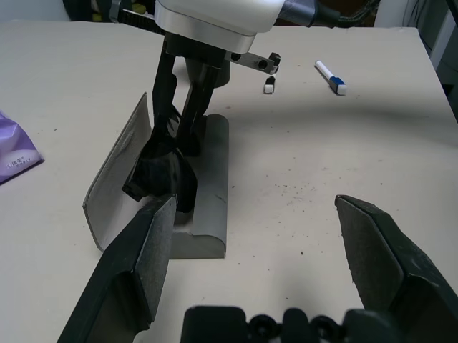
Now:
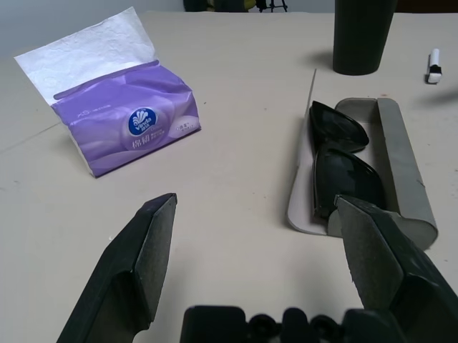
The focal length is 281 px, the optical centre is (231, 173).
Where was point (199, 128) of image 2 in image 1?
[41, 160]
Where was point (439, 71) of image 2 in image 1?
[272, 83]
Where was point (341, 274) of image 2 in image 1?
hidden
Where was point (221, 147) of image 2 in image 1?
[61, 179]
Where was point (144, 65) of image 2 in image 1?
out of view
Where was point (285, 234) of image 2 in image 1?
hidden
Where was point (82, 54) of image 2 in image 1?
out of view
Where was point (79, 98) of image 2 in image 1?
out of view
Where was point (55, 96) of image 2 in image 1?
out of view
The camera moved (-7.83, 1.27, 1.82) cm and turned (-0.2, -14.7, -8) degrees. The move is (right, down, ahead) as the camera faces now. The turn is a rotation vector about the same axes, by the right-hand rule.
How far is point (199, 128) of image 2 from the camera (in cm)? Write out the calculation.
In image 1: (41, 160)
Lens distortion: small
Corrected for the turn = (41, 160) rotated by (0.2, 14.7, 8) degrees = (135, 142)
Disparity in x = 135 - 199 = -64 px
Pixels from centre = 135 - 231 = -96 px
Depth = (focal length * move right - pixels from centre * move ahead) / disparity = (281 * (-7.83) - (-96) * 1.82) / (-64) = (-2200.23 - (-174.72)) / (-64) = -2025.51 / (-64) = 31.6 cm
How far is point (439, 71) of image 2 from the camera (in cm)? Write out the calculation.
In image 1: (272, 83)
Lens distortion: small
Corrected for the turn = (272, 83) rotated by (0.2, 14.7, 8) degrees = (364, 87)
Disparity in x = 364 - 439 = -75 px
Pixels from centre = 364 - 231 = 133 px
Depth = (focal length * move right - pixels from centre * move ahead) / disparity = (281 * (-7.83) - 133 * 1.82) / (-75) = (-2200.23 - 242.06) / (-75) = -2442.29 / (-75) = 32.6 cm
